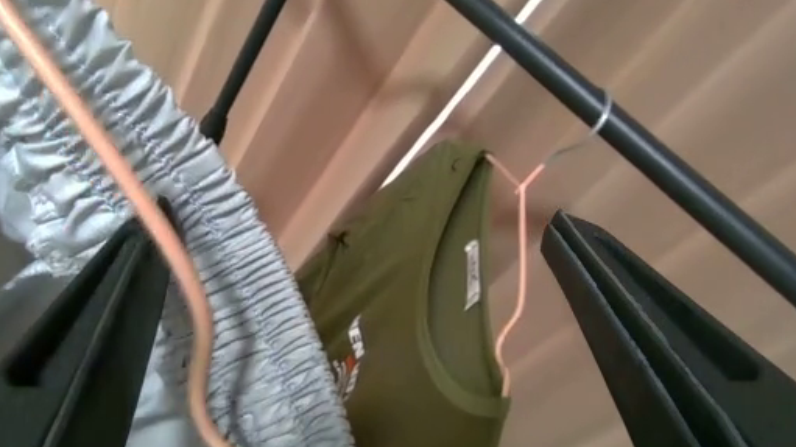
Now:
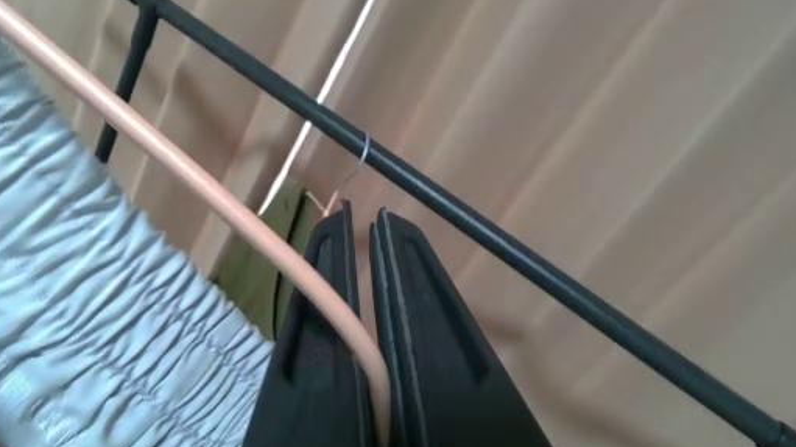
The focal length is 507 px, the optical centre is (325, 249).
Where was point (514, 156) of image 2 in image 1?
[781, 140]
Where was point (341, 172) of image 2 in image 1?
[518, 130]
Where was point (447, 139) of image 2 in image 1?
[681, 106]
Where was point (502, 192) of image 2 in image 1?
[745, 184]
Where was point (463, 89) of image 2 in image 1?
[726, 40]
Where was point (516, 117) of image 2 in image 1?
out of view
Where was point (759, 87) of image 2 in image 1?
out of view
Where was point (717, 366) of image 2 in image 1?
out of view
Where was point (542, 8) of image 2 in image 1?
out of view
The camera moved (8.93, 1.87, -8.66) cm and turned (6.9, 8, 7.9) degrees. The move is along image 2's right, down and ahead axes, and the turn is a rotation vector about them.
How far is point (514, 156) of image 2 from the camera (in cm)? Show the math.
In image 1: (781, 140)
Lens distortion: too large to triangulate
Estimated depth ~ 53.7 cm
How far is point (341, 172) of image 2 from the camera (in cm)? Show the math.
In image 1: (518, 130)
Lens distortion: small
With the camera's turn undone = (518, 130) rotated by (-6.9, -8, -7.9) degrees = (425, 177)
Shift in x = 425 - 341 = 84 px
Pixels from centre = 425 - 325 = 100 px
Depth = (focal length * move right - pixels from centre * move ahead) / shift = (507 * 8.93 - 100 * (-8.66)) / 84 = (4527.51 - (-866)) / 84 = 5393.51 / 84 = 64.2 cm
